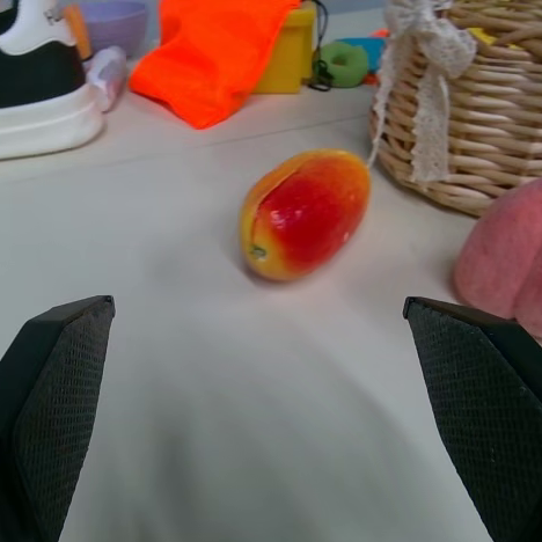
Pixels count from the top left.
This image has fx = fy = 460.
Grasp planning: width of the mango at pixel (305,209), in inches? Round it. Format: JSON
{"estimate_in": 2}
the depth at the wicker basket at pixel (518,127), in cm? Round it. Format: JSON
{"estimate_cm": 23}
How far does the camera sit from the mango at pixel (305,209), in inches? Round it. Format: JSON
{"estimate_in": 8}
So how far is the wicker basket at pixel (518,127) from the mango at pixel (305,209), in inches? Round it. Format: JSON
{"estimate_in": 5}
